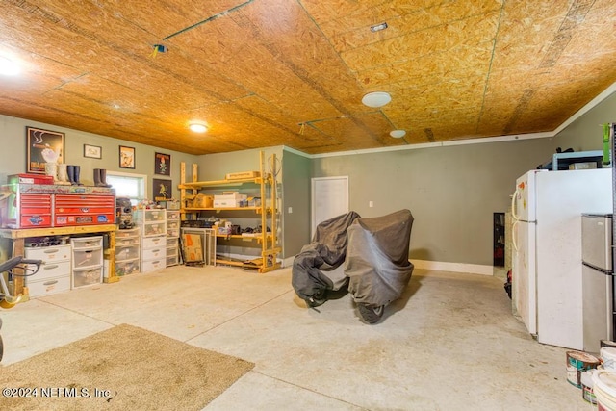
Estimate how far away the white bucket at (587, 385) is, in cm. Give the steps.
Opposite edges: (588, 369), (592, 404)
Real size ≈ 22.2 cm
Size in the image = √((592 - 588)² + (404 - 369)²) = 35 px
Focal length ≈ 270 px
Distance from the camera = focal length × real size / size in the image = 270 × 22.2 / 35 = 171.3 cm
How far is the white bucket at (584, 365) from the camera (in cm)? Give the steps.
Opposite edges: (580, 351), (580, 388)
Real size ≈ 25.7 cm
Size in the image = 388 - 351 = 37 px
Distance from the camera = focal length × real size / size in the image = 270 × 25.7 / 37 = 187.5 cm
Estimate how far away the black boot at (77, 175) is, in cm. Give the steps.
Opposite edges: (77, 165), (77, 184)
Real size ≈ 30.6 cm
Size in the image = 184 - 165 = 19 px
Distance from the camera = focal length × real size / size in the image = 270 × 30.6 / 19 = 434.8 cm
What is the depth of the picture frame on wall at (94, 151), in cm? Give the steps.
Opposite edges: (83, 151), (102, 151)
Real size ≈ 34.3 cm
Size in the image = 102 - 83 = 19 px
Distance from the camera = focal length × real size / size in the image = 270 × 34.3 / 19 = 487.4 cm
